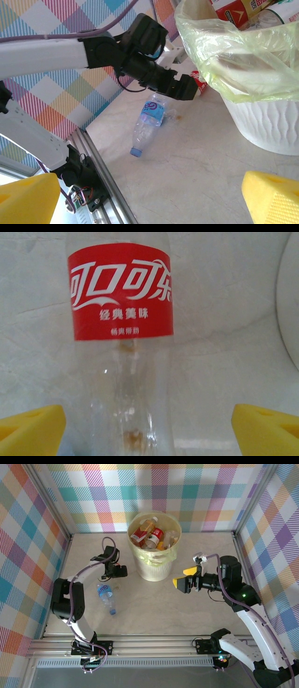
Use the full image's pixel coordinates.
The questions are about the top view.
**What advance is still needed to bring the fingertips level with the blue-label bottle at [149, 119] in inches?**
15.8 inches

